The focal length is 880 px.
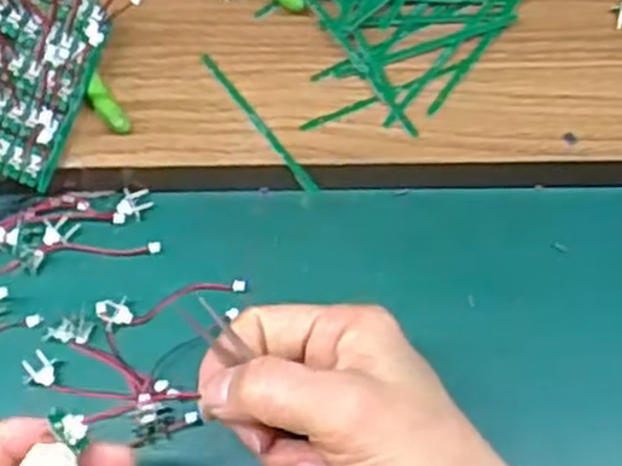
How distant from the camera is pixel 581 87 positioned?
0.40 meters

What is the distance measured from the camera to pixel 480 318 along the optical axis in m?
0.38

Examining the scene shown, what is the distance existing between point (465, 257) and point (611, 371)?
0.08 meters

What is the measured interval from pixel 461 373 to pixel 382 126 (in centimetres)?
11.4

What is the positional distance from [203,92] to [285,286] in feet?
0.31

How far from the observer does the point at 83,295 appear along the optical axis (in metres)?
0.39

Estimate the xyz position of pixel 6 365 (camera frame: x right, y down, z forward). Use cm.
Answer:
(-13.0, 5.7, 38.4)

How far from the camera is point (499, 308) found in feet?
1.26

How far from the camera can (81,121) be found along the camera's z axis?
1.312ft

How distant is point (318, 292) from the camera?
394mm

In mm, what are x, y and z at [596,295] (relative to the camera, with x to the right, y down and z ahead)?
(126, 27, 384)

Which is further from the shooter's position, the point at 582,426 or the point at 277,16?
the point at 277,16

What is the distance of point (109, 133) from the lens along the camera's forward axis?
39.7 cm

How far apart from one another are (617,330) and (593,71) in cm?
11.8

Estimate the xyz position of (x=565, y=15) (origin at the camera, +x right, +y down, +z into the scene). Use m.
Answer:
(0.118, -0.101, 0.408)

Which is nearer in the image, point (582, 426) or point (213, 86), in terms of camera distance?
point (582, 426)

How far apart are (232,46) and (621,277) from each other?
0.20m

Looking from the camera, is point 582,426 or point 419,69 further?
point 419,69

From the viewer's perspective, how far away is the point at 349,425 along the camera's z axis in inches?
10.75

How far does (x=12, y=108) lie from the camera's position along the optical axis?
14.72 inches

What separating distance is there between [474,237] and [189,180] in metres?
0.13
